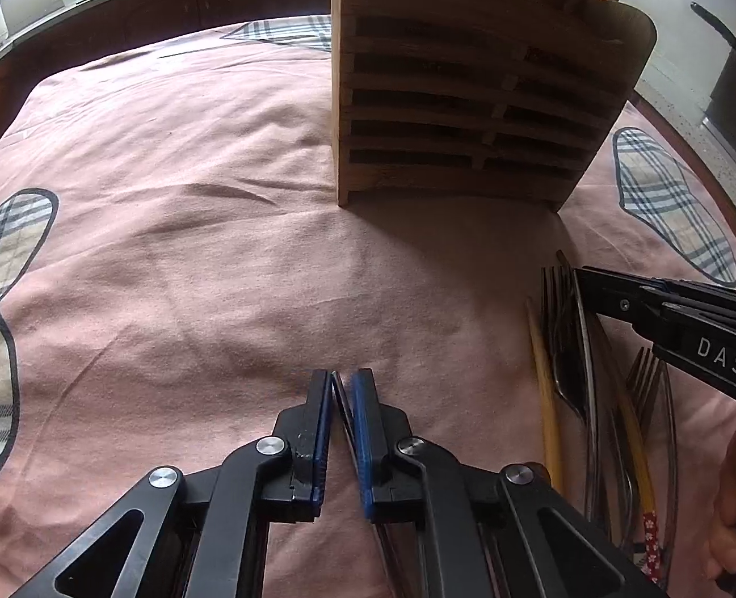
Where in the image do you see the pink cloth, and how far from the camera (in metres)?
[185, 257], 0.141 metres

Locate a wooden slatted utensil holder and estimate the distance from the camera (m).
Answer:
(474, 106), 0.128 m

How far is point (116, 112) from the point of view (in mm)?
200

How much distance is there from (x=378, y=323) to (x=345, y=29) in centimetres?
11.2

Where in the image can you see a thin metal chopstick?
(340, 400)

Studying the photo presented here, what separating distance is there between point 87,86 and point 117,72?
1.51 inches

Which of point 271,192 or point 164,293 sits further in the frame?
point 271,192

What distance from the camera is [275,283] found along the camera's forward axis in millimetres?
141

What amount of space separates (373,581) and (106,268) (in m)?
0.172

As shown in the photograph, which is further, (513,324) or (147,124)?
(147,124)

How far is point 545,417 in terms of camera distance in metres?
0.125

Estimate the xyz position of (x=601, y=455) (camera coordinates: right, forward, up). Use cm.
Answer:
(10.4, 11.8, -6.9)

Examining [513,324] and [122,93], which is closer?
[513,324]

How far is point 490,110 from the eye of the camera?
129mm

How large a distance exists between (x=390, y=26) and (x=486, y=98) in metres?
0.052

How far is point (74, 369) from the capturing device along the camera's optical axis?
10.6 cm

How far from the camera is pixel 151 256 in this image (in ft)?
0.456

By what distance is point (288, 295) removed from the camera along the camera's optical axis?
0.139 meters

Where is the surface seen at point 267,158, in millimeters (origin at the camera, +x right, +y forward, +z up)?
(-55, 179, 79)

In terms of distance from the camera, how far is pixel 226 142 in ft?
0.601
